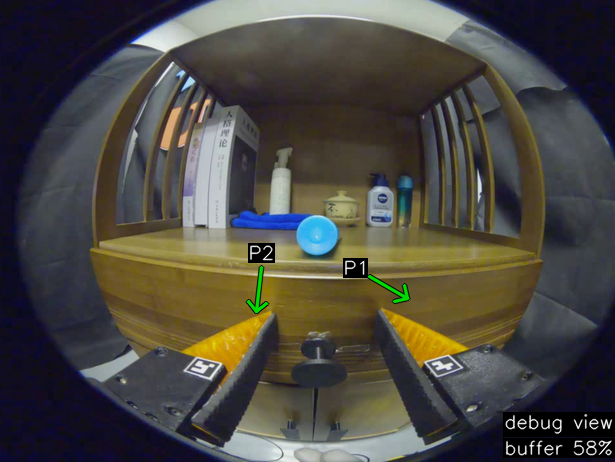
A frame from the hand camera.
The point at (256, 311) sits 13.9 cm from the camera.
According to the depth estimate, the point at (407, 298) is 13.2 cm from the camera.
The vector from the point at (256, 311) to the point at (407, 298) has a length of 11.3 cm.
